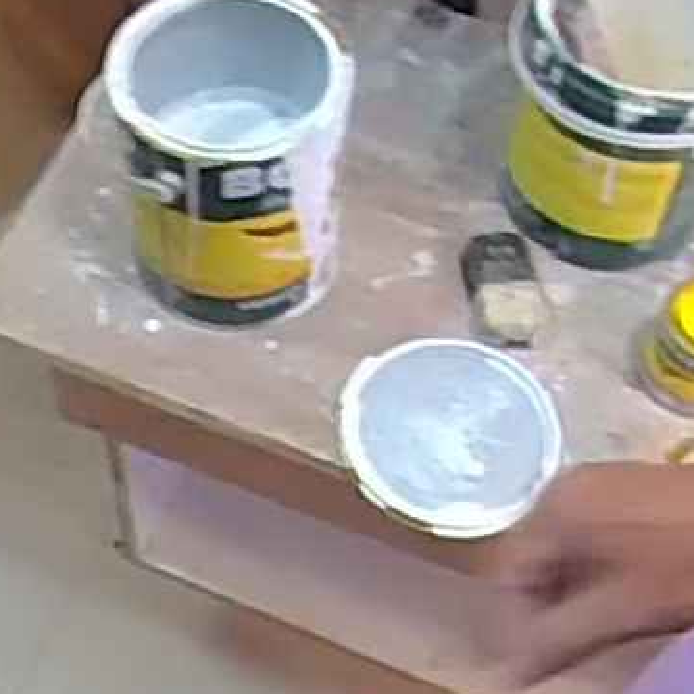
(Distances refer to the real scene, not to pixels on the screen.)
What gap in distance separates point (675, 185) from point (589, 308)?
14.1 cm

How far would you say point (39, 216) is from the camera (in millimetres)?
1066

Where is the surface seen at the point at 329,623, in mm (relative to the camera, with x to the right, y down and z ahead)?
(-23, 326, 1547)

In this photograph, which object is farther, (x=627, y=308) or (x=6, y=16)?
(x=6, y=16)

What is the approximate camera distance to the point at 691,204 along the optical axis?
1.04 metres

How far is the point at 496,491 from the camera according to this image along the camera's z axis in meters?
0.95

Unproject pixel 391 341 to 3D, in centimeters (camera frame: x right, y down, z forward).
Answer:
(3.4, -0.5, 104.9)

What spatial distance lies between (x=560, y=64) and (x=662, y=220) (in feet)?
0.55

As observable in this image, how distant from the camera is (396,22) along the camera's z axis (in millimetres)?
1246

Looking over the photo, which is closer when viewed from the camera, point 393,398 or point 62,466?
point 393,398

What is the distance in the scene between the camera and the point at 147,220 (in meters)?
0.93

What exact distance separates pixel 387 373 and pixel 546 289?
0.16m

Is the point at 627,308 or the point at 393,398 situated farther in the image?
the point at 627,308

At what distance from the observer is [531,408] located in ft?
3.31

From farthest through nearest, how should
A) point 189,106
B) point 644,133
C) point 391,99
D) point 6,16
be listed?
point 6,16 > point 391,99 > point 189,106 > point 644,133

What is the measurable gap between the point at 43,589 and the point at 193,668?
0.686 feet

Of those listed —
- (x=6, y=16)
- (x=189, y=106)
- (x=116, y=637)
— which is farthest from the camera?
(x=6, y=16)

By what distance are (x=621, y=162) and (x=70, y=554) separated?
910mm

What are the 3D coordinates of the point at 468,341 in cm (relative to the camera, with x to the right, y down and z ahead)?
(9.3, -0.5, 103.1)

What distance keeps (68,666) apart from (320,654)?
302mm

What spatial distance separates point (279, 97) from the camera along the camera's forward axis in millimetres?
1045

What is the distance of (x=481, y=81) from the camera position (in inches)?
47.90

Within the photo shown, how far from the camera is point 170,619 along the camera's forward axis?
1572 mm
